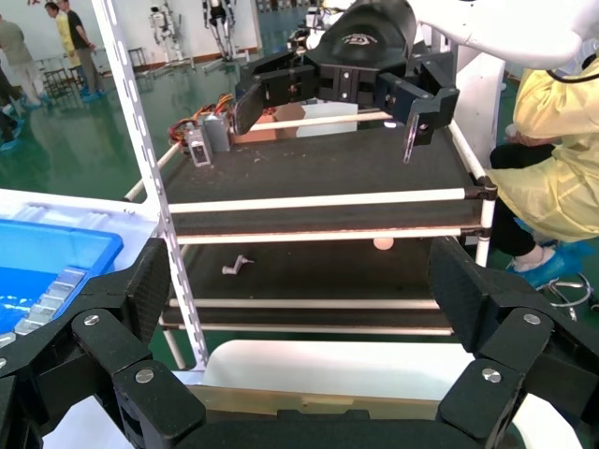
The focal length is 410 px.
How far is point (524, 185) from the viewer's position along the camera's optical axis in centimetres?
173.5

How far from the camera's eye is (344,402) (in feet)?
2.037

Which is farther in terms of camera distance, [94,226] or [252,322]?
[252,322]

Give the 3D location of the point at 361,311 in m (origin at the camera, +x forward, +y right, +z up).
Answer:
(1.462, 0.219, -0.312)

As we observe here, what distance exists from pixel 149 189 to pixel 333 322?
976mm

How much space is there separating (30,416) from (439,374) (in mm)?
731

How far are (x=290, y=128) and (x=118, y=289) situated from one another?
5.371ft

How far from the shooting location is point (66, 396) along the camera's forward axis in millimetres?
98

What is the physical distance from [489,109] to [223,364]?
2513 millimetres

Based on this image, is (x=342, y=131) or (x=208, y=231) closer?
(x=208, y=231)

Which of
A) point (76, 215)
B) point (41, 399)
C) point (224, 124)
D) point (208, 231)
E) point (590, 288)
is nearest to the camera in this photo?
point (41, 399)

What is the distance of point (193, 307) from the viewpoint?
754mm

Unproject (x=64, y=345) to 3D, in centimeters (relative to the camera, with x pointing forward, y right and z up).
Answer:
(10.1, -6.1, -3.2)

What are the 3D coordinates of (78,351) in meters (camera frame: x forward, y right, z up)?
(0.100, -0.057, -0.033)

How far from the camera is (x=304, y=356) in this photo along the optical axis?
0.749 meters

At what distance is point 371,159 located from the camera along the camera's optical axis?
1.491 metres

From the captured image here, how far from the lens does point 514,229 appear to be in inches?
80.02

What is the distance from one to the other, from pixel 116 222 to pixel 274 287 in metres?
0.908

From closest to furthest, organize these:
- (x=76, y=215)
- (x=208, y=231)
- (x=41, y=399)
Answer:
(x=41, y=399) < (x=76, y=215) < (x=208, y=231)

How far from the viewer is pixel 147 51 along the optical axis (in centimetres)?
543.0

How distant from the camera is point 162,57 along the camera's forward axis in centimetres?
551.1

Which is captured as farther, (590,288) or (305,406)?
(590,288)

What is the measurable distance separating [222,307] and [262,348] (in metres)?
0.703
